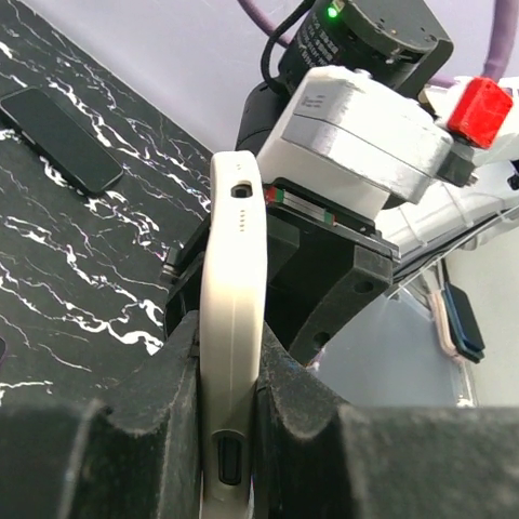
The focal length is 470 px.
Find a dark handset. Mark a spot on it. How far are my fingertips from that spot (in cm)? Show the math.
Where the fingertips would meet: pixel (226, 319), depth ~ 14.9 cm
Dark handset: pixel (27, 110), depth ~ 53.3 cm
Ahead = object depth - fingertip depth = 53.3 - 14.9 = 38.4 cm
Right of the fingertips ~ -23.4 cm
Down from the fingertips ~ -19.3 cm
Total distance = sqrt(ahead**2 + right**2 + down**2) = sqrt(38.4**2 + (-23.4)**2 + (-19.3)**2) = 48.9 cm
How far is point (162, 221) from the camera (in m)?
0.600
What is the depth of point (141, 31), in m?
0.679
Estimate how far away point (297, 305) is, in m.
0.207
